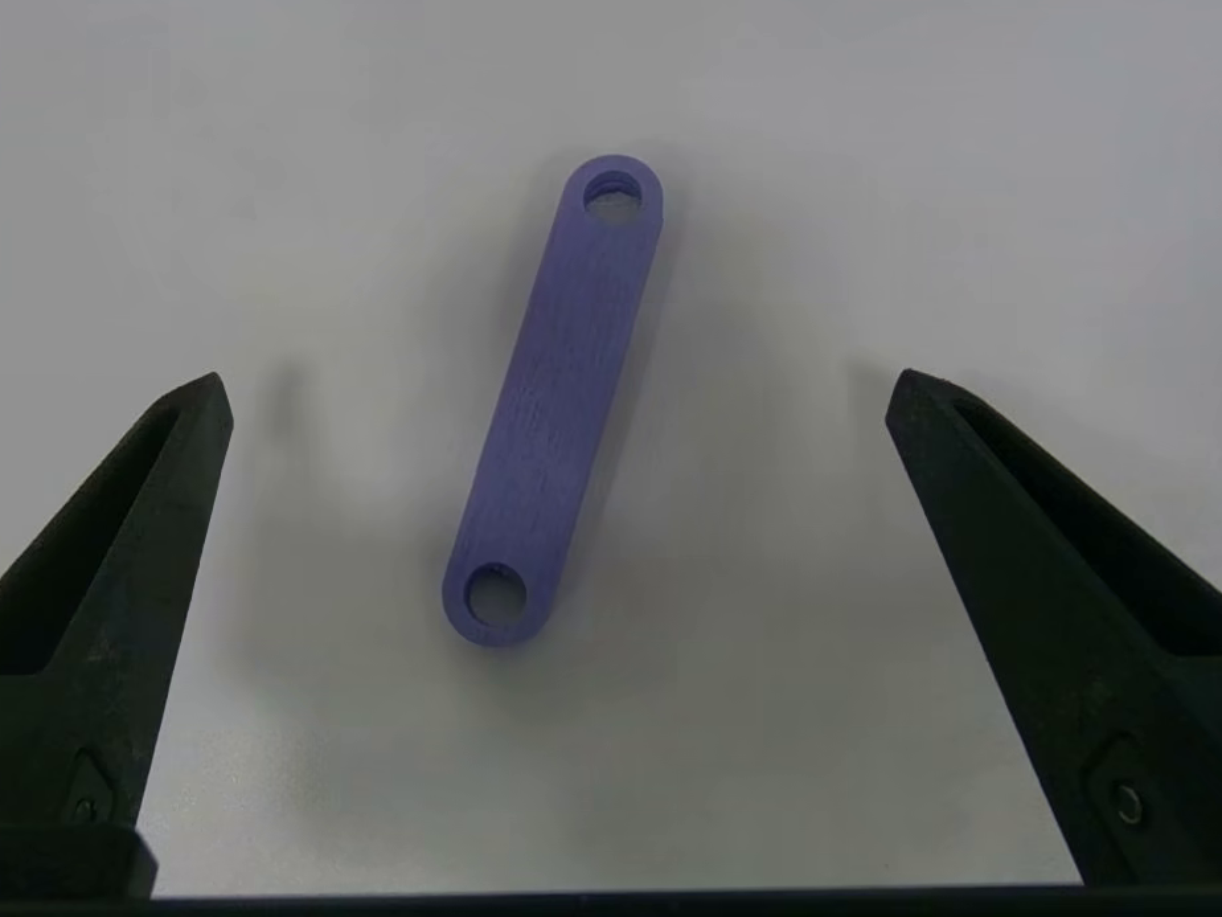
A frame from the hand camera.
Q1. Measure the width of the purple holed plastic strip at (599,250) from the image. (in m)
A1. 0.018 m

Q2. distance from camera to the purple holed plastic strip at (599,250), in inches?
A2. 5.9 in

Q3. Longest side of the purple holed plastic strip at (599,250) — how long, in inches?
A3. 3.4 in

